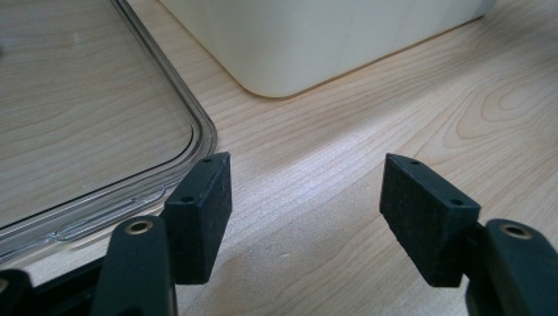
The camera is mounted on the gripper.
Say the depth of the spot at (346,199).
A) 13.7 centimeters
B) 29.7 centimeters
A)
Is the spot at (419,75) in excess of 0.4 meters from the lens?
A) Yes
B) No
B)
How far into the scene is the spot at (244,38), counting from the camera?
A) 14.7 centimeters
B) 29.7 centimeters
A)
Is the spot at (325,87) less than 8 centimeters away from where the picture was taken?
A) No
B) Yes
A)
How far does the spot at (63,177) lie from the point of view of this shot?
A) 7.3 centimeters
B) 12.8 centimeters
B)
